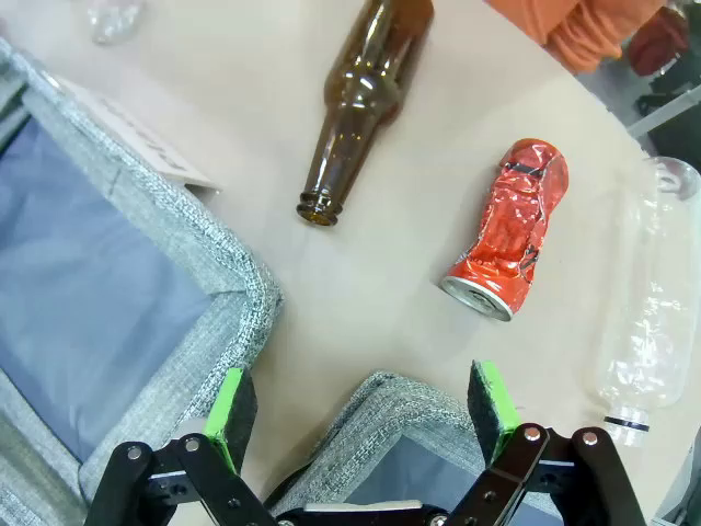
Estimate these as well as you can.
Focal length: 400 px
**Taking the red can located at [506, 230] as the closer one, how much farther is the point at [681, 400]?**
2.1 inches

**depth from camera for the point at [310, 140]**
10.5 inches

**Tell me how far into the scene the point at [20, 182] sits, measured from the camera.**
8.7 inches

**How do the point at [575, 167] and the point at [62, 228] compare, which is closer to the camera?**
the point at [62, 228]

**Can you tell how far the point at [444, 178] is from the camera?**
11.0 inches

